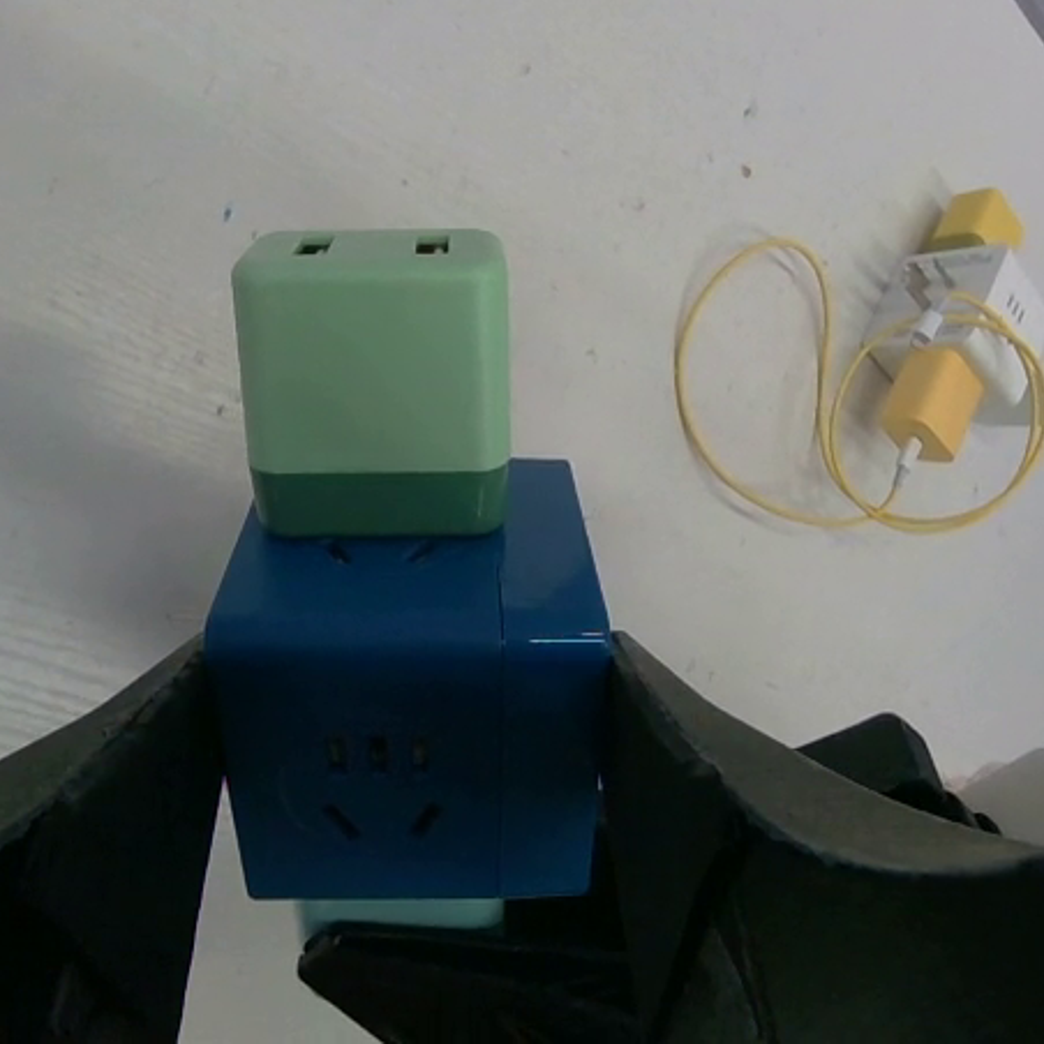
The span of the dark blue cube socket from edge to edge is 56 millimeters.
To grasp the green adapter, the gripper must open about 40 millimeters.
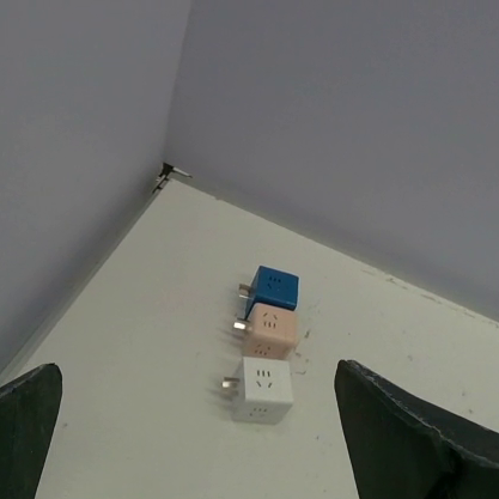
The span of the white plug at (261,385) from edge to edge is 76 millimeters.
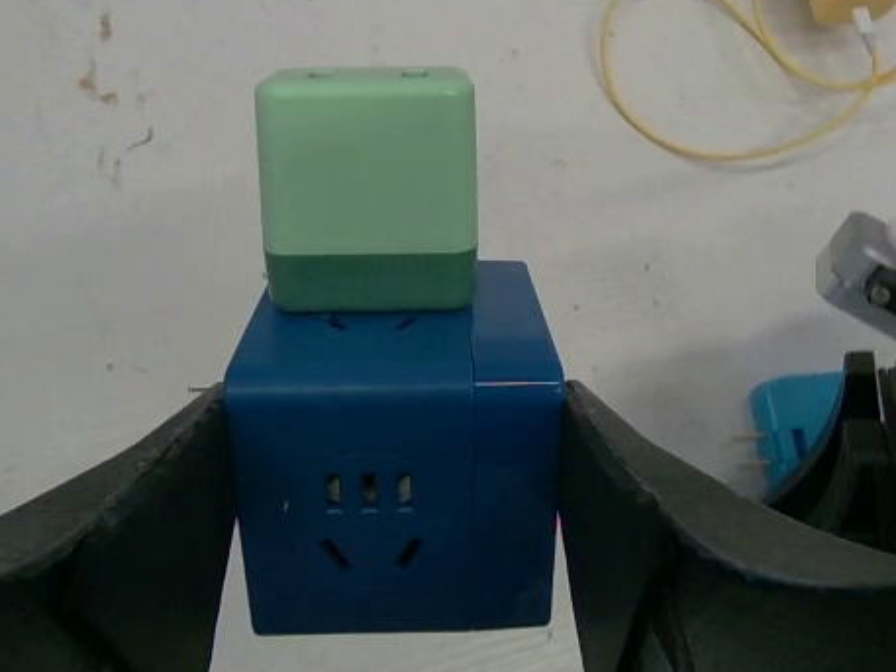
The span of the dark blue socket cube from edge to edge is 55 millimeters.
